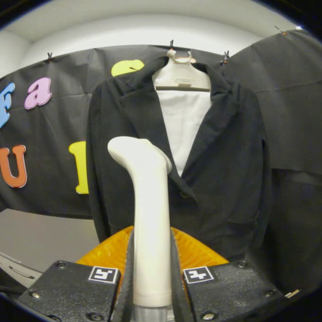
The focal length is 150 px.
Say the depth of pixel column 248, row 210. In m, please. Tell me briefly.
0.288 m from the camera.
Say the depth of the white shirt @ column 184, row 123. In m, please. Tell me briefly.
0.286 m from the camera.
Say the depth of the white garment steamer @ column 149, row 217. In m, please. Tell me briefly.
0.113 m from the camera.
Say the depth of the black jacket @ column 227, row 173. In m, please. Tell me briefly.
0.286 m from the camera.
Say the depth of pixel column 256, row 83. In m, please. Tell me briefly.
0.542 m from the camera.
Say the depth of pixel column 194, row 234. In m, please. Tell me briefly.
0.277 m from the camera.
Am I right that pixel column 44, row 134 is closer to the camera than pixel column 204, row 160, or not?
no
